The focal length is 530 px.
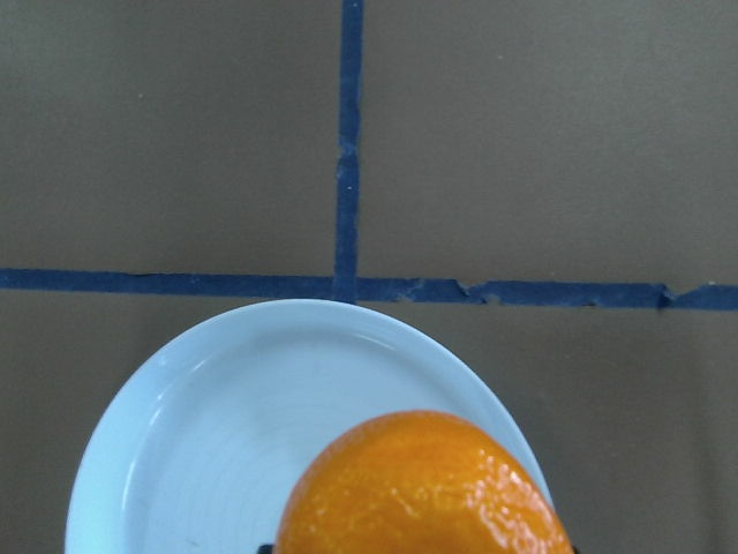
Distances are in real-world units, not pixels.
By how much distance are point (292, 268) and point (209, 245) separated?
0.04 m

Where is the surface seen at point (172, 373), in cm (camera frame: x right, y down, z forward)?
(-8.3, 4.1, 22.4)

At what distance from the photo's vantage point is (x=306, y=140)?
0.24 m

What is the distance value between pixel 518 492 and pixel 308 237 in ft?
0.44

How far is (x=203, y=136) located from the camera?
0.824ft

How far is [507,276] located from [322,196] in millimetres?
88

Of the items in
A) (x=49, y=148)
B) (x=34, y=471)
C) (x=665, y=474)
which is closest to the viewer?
(x=665, y=474)

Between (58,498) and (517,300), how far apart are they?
22.2 centimetres

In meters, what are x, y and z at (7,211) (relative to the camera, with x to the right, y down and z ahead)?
(-0.179, -0.031, 0.263)

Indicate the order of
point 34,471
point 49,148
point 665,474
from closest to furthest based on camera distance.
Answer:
point 665,474
point 34,471
point 49,148

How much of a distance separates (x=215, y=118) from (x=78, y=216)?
0.267ft

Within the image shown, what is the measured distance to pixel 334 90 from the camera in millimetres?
244

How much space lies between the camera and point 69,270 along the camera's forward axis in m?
0.25

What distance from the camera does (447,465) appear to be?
15.5 cm

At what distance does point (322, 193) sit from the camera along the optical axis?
0.780ft

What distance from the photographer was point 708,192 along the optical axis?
212mm

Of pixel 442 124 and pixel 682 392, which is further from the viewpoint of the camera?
pixel 442 124

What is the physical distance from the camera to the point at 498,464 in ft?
0.53

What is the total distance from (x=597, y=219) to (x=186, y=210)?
0.18 meters

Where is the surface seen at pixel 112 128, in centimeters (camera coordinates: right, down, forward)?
(-12.5, -7.1, 26.0)

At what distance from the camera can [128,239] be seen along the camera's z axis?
25.0 cm

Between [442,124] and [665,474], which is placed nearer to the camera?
[665,474]

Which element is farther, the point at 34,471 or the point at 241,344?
the point at 34,471
